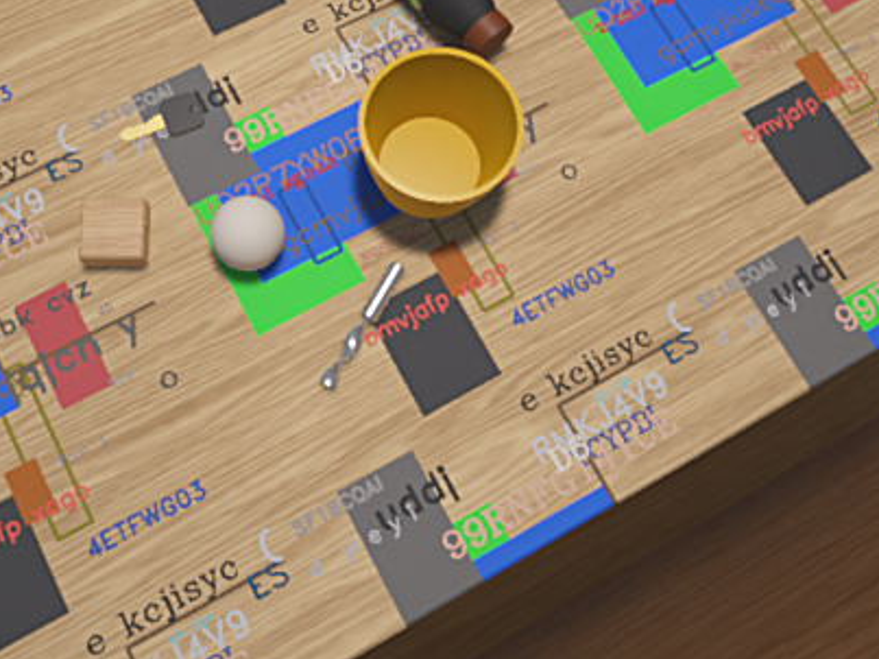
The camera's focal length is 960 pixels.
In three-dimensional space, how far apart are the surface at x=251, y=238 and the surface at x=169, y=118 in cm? About 11.0 cm.
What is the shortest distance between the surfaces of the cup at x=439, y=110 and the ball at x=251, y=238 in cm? About 5.7 cm.
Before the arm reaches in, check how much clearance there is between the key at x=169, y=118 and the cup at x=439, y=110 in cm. About 10.4 cm.
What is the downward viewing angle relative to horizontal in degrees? About 77°.
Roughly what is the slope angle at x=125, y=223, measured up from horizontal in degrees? About 0°.
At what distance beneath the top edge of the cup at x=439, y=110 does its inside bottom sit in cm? About 6.3 cm.
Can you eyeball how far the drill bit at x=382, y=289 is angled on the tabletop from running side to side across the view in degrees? About 61°.
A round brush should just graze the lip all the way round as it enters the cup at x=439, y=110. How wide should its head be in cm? About 8.4 cm.
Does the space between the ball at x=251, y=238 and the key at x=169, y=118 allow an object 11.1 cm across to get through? No.
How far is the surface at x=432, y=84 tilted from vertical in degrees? About 10°.
